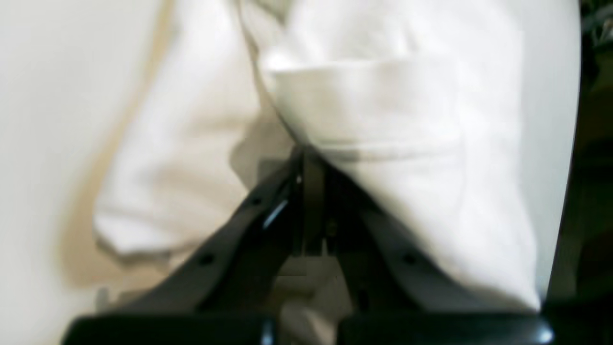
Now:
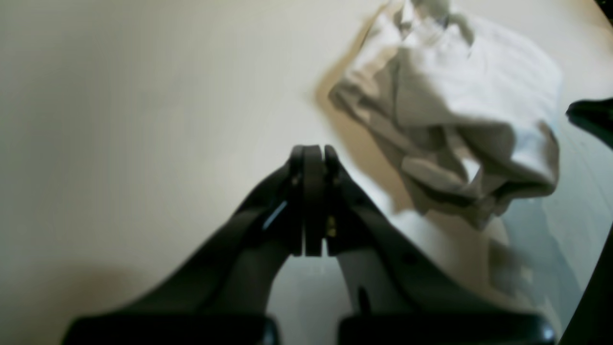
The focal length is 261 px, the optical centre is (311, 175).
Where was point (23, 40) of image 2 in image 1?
out of view
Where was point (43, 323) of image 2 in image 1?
out of view
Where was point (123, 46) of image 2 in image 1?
out of view
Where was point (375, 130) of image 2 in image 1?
hidden
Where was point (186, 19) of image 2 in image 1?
out of view
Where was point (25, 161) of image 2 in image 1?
out of view
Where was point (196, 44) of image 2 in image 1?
out of view
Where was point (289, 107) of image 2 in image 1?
[16, 300]
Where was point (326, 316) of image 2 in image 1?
out of view
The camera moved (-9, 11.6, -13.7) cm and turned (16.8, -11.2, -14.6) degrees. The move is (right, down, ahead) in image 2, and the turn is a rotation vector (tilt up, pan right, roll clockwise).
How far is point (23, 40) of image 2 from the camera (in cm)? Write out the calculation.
Same point in image 1: out of view, so can't triangulate
Depth ≈ 19.3 cm
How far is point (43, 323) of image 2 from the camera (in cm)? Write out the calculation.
Same point in image 1: out of view, so can't triangulate
Depth ≈ 14.5 cm
